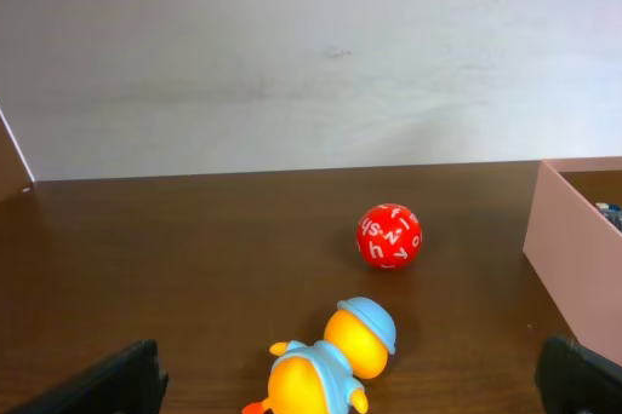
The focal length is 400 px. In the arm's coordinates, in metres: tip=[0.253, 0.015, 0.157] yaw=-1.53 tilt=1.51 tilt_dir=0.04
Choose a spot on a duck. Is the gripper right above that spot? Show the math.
Duck: at (313, 385)
Going straight down, the gripper lands: below the picture
Offset right in the picture ≈ -0.030 m
Offset up in the picture ≈ 0.091 m
Picture right, in the arm's axes = (cos(yaw), sin(yaw)) = (cos(-1.53), sin(-1.53)) = (0.041, -0.999)
Picture up, in the arm's axes = (-sin(yaw), cos(yaw)) = (0.999, 0.041)
Move = offset right * picture right + offset up * picture up = -0.030 * (0.041, -0.999) + 0.091 * (0.999, 0.041) = (0.090, 0.034) m
Target = tip + move = (0.253, 0.015) + (0.090, 0.034) = (0.343, 0.049) m
Length of the move = sqrt(0.090^2 + 0.034^2) = 0.096 m
Lined up (within 0.02 m)? 0.096 >= 0.02, so no
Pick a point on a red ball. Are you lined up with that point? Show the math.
Red ball: at (389, 235)
Going straight down, the gripper lands: below the picture
Offset right in the picture ≈ 0.028 m
Offset up in the picture ≈ 0.248 m
Picture right, in the arm's axes = (cos(yaw), sin(yaw)) = (cos(-1.53), sin(-1.53)) = (0.041, -0.999)
Picture up, in the arm's axes = (-sin(yaw), cos(yaw)) = (0.999, 0.041)
Move = offset right * picture right + offset up * picture up = 0.028 * (0.041, -0.999) + 0.248 * (0.999, 0.041) = (0.249, -0.018) m
Target = tip + move = (0.253, 0.015) + (0.249, -0.018) = (0.502, -0.003) m
Length of the move = sqrt(0.249^2 + (-0.018)^2) = 0.250 m
Lined up (within 0.02 m)? 0.250 >= 0.02, so no
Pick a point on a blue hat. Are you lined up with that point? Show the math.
Blue hat: at (365, 309)
Going straight down, the gripper lands: below the picture
Offset right in the picture ≈ 0.003 m
Offset up in the picture ≈ 0.152 m
Picture right, in the arm's axes = (cos(yaw), sin(yaw)) = (cos(-1.53), sin(-1.53)) = (0.041, -0.999)
Picture up, in the arm's axes = (-sin(yaw), cos(yaw)) = (0.999, 0.041)
Move = offset right * picture right + offset up * picture up = 0.003 * (0.041, -0.999) + 0.152 * (0.999, 0.041) = (0.152, 0.003) m
Target = tip + move = (0.253, 0.015) + (0.152, 0.003) = (0.405, 0.018) m
Length of the move = sqrt(0.152^2 + 0.003^2) = 0.152 m
Lined up (within 0.02 m)? 0.152 >= 0.02, so no
